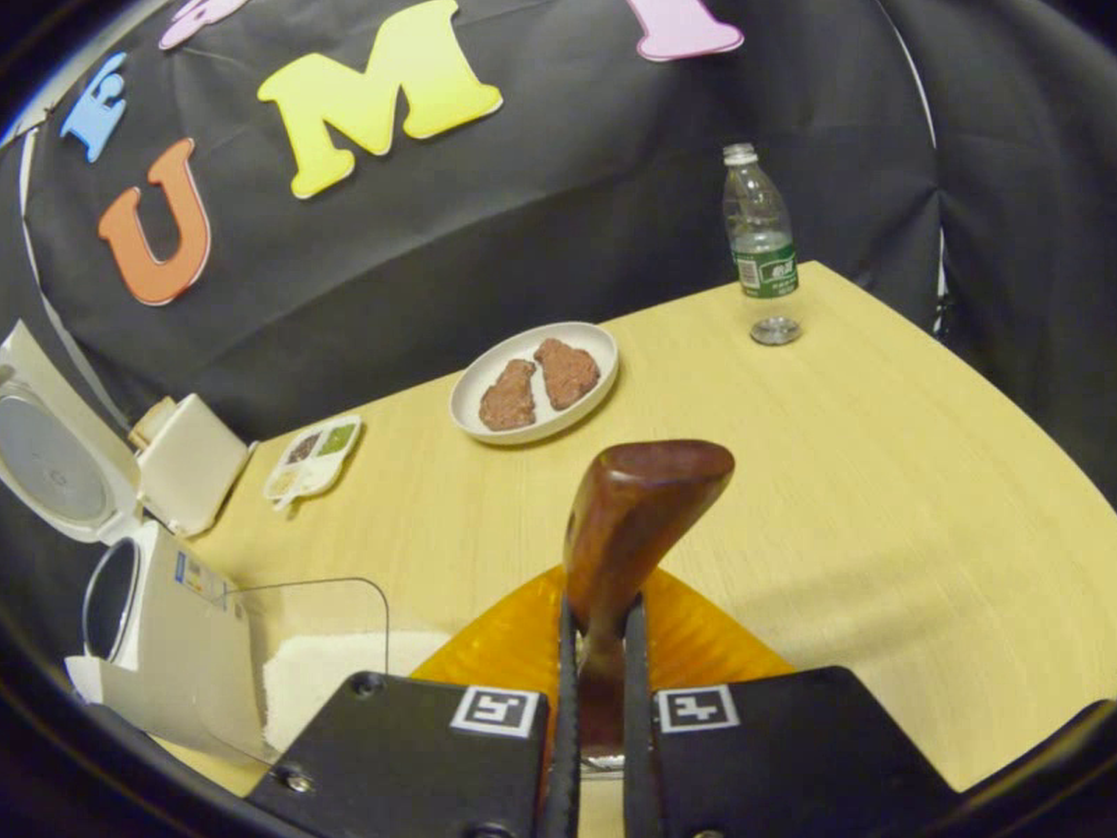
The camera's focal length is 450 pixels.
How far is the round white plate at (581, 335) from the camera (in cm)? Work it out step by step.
Real span ~ 20.7 cm
Opposite edges: (455, 421), (616, 348)
Apparent span = sqrt((616 - 455)**2 + (421 - 348)**2) = 177 px
Distance = focal length * real span / apparent span = 450 * 20.7 / 177 = 52.6 cm
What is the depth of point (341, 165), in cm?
53.1
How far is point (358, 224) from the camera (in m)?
0.584
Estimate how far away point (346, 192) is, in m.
0.555
